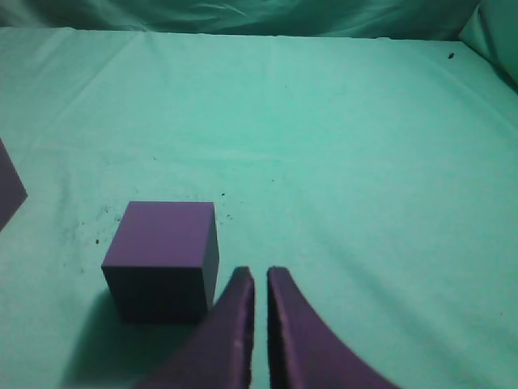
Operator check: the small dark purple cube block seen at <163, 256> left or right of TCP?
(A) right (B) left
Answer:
(B) left
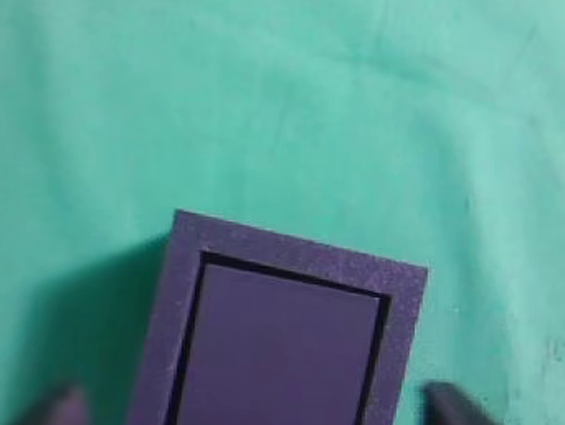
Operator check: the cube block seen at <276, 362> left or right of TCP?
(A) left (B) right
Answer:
(B) right
